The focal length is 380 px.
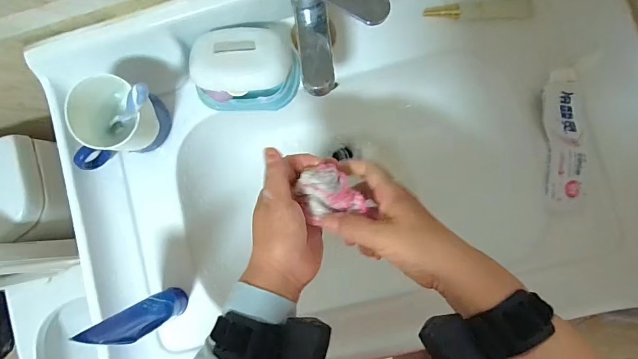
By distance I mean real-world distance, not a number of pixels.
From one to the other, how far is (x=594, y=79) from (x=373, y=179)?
31.6 centimetres

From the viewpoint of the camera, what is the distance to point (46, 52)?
1.544ft

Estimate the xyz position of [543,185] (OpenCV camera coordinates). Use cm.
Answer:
(28.1, 0.8, 49.1)

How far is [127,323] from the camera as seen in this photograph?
15.28 inches

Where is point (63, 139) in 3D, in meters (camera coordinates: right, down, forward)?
(-0.327, -0.050, 0.478)

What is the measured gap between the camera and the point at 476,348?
0.294 metres

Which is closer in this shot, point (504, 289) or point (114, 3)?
point (504, 289)

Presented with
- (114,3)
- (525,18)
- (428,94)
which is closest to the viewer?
(114,3)

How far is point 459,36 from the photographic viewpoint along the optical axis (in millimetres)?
507

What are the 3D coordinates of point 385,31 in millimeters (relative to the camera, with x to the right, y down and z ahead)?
(89, -201, 527)

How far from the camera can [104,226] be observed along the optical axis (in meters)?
0.486

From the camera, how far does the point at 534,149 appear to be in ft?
1.638

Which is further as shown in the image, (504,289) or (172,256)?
(172,256)

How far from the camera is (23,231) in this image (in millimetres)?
591

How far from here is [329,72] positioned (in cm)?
39.5

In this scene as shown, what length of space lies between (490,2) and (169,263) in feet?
1.741

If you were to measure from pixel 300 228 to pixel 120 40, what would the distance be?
36.3cm

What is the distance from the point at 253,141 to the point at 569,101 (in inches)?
16.83

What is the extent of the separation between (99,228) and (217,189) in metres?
0.165

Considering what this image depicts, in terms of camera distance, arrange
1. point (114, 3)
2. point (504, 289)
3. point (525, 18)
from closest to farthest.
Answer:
point (504, 289) < point (114, 3) < point (525, 18)

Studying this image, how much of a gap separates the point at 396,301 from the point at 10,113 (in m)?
0.716

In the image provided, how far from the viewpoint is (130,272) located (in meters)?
0.492
